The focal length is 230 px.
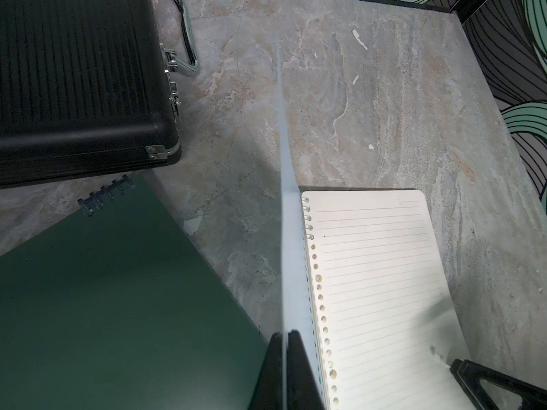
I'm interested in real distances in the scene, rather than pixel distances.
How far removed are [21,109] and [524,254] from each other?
58.1 centimetres

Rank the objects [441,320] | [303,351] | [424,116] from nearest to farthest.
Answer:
[303,351] → [441,320] → [424,116]

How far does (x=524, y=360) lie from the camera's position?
0.892 feet

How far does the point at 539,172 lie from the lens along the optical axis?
15.64 inches

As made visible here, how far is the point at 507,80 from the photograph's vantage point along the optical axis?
429 mm

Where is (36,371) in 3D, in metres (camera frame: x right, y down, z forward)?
(-0.172, 0.114, 0.175)

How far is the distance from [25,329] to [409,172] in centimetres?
41.5

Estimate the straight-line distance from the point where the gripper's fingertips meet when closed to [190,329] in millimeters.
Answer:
142

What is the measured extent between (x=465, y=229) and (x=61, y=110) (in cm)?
44.9

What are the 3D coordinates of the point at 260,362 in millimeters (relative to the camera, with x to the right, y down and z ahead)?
(-11, 133, 207)

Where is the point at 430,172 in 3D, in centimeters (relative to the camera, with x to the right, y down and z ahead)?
(22.5, -4.3, 31.7)

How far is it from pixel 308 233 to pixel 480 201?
283 millimetres

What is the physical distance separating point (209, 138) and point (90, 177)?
0.11 m

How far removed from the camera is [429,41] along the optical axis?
1.324 ft

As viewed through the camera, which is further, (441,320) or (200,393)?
(441,320)

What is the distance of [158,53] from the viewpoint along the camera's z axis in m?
0.20

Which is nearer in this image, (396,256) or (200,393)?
(200,393)

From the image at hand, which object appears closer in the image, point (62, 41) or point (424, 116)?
point (62, 41)

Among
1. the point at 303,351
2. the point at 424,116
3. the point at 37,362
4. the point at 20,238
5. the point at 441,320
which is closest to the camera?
the point at 303,351

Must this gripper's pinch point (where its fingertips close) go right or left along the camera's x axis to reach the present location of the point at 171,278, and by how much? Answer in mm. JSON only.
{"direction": "left", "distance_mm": 96}

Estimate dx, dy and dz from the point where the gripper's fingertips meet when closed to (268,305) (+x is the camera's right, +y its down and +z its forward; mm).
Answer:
(-10, 40, 128)

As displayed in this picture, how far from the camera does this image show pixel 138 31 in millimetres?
200

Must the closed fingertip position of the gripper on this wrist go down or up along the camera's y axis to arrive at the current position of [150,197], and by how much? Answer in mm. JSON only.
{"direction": "up", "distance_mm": 58}

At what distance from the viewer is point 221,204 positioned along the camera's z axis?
0.24 meters

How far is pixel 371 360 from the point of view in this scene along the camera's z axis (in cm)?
22.9

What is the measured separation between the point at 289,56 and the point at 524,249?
436mm

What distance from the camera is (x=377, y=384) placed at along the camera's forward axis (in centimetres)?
22.4
